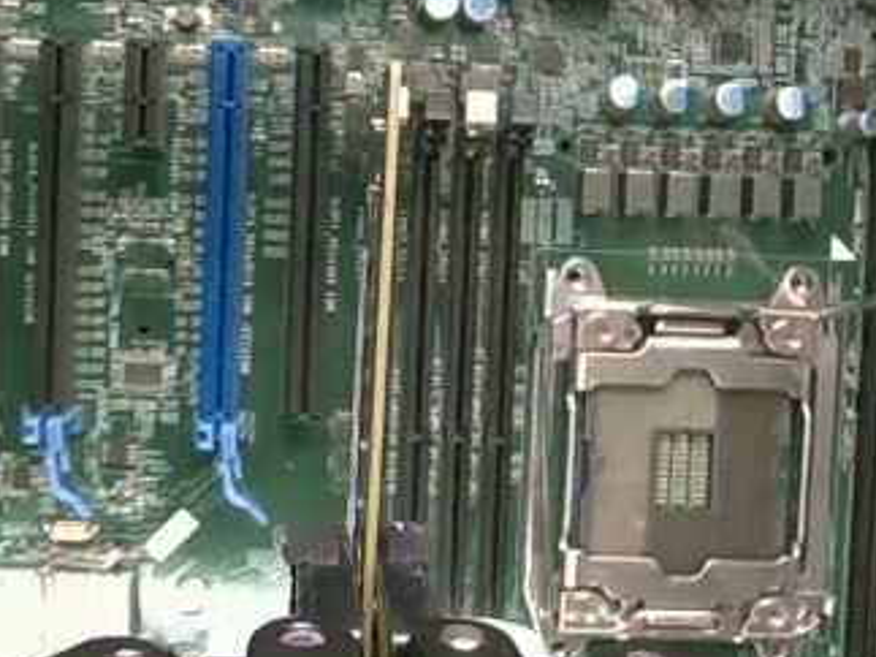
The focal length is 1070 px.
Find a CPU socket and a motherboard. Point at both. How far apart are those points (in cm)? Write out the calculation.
CPU socket: at (682, 449), depth ≈ 26.7 cm
Motherboard: at (218, 218), depth ≈ 25.5 cm
Offset across the image ≈ 12.9 cm
Depth offset = 26.7 − 25.5 = 1.2 cm
Straight-line distance = √(offset across the image² + depth offset²) = √(12.9² + 1.2²) = 13.0 cm
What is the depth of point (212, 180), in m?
0.254
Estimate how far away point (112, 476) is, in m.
0.268
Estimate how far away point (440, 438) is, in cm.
26.6
